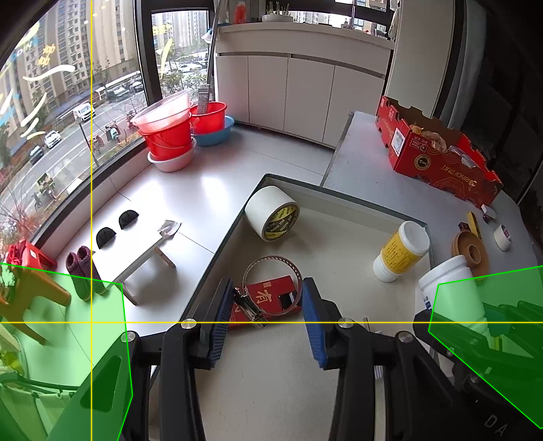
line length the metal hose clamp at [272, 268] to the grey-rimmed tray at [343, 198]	4 inches
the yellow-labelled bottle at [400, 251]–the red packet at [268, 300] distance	5 inches
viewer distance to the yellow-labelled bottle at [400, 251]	6 inches
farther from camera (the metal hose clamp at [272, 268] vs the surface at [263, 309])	the metal hose clamp at [272, 268]
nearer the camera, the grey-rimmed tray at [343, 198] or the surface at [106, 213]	the grey-rimmed tray at [343, 198]
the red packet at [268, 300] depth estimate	7 inches
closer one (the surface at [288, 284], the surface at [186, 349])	the surface at [186, 349]
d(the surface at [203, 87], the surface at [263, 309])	57 inches
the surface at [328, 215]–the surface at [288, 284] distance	4 inches
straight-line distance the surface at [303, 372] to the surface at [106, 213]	51 inches
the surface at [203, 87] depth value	43 inches
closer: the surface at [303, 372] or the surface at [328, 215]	the surface at [303, 372]
